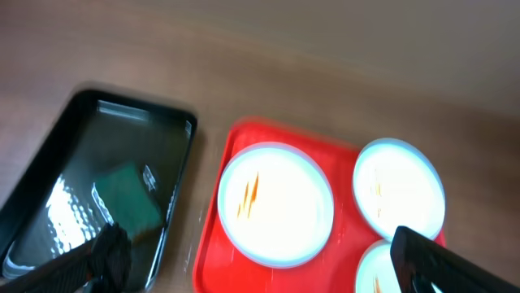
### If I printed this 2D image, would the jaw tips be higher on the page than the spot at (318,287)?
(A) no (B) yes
B

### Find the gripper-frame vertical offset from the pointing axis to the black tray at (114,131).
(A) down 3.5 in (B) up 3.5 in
A

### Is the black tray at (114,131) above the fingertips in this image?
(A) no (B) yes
B

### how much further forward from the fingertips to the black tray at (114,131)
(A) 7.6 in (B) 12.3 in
B

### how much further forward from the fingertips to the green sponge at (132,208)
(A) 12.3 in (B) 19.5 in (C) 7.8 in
C

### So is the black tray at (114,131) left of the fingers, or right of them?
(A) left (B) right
A

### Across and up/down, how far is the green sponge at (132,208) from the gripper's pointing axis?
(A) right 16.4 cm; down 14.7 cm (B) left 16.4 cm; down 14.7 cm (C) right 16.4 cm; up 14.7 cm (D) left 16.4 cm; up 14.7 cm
B

